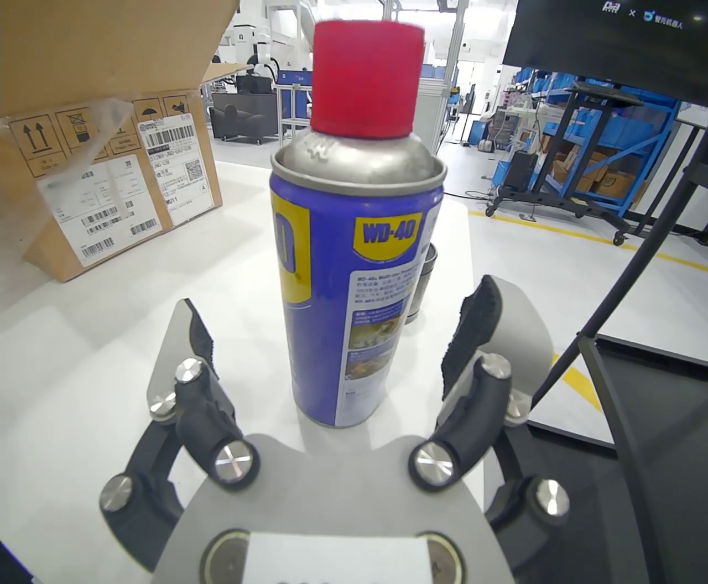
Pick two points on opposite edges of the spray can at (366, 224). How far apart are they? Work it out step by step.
Real size ≈ 5.7 cm
Opposite edges: (270, 196), (429, 243)
Size in pixels = √((429 - 270)² + (243 - 196)²) = 166 px
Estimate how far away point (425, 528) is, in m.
0.05
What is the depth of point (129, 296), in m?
0.26
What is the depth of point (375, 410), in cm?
18.1
